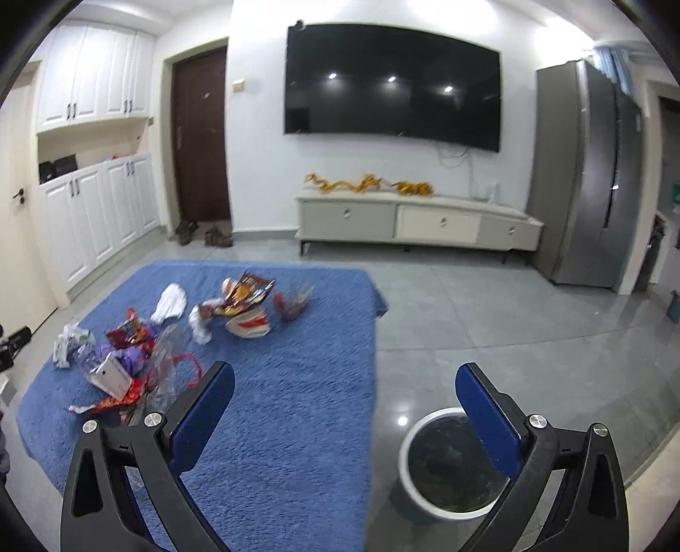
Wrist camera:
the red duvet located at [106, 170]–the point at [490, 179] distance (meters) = No red duvet in view.
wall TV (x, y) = [391, 81]
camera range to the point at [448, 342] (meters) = 1.0
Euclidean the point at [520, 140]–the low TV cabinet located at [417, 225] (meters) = 1.2
